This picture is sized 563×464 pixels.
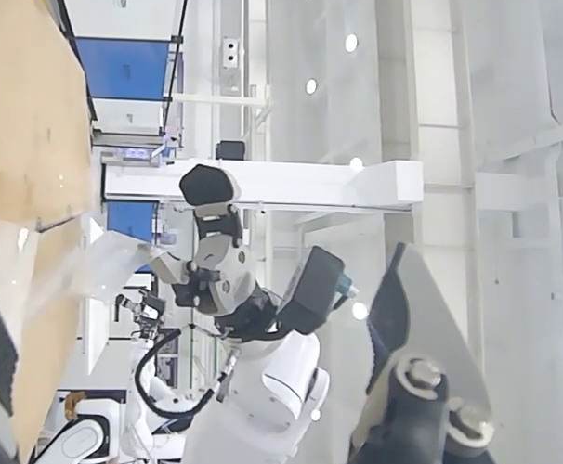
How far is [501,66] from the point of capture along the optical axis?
5439 millimetres

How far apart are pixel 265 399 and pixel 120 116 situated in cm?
523.2

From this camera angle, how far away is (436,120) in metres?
5.625

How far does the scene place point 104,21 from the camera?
3.458 m

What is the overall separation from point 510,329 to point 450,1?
388.9 cm

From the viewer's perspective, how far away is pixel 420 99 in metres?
5.556

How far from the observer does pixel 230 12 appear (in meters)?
6.464

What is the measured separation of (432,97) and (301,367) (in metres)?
5.666

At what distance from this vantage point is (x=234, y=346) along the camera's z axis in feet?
1.456

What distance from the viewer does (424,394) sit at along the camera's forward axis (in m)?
0.085

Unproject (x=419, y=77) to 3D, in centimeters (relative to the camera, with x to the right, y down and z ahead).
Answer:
(156.3, -179.7, 555.4)

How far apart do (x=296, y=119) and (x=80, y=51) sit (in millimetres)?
3930

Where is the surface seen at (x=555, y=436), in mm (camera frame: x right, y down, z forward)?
(2664, 2028, 4914)

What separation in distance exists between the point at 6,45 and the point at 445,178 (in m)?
5.887

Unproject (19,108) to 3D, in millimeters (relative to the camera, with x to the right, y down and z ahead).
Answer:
(-117, -57, 180)

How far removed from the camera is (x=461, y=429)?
8.7 centimetres

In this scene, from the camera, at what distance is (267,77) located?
7.091 meters

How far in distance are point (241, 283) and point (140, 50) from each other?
4137mm
